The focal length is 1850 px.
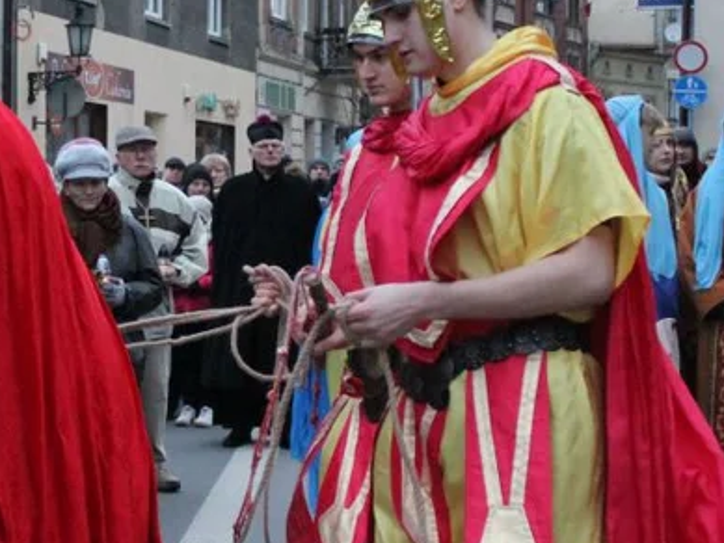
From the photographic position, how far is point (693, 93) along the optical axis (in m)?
22.8

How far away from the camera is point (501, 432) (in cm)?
318

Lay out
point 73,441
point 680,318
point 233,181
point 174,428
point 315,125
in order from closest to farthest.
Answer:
1. point 73,441
2. point 680,318
3. point 233,181
4. point 174,428
5. point 315,125

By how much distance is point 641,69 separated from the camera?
76500mm

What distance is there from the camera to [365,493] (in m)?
3.54

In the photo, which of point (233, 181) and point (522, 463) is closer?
point (522, 463)

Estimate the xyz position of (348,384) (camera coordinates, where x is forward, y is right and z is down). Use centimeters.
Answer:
(351, -3, 21)

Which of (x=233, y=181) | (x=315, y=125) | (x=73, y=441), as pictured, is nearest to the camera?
(x=73, y=441)

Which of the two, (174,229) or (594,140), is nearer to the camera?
(594,140)

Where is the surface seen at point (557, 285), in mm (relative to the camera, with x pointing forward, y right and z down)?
(3088, 315, 22)

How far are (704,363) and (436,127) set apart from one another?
206 inches

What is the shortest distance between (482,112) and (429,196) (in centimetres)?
19

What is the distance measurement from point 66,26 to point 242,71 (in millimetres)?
9523

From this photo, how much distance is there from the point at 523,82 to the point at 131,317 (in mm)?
6802

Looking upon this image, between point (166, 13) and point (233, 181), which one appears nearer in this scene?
point (233, 181)

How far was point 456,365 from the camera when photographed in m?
3.26

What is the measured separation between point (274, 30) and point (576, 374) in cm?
3493

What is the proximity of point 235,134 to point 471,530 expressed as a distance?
32.4 meters

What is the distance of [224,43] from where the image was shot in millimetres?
34588

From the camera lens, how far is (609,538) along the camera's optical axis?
318 centimetres

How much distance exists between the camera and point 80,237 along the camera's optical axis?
31.6 feet

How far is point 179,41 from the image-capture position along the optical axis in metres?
32.2

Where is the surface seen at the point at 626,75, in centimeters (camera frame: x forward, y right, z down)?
(7586, 1051, -790)
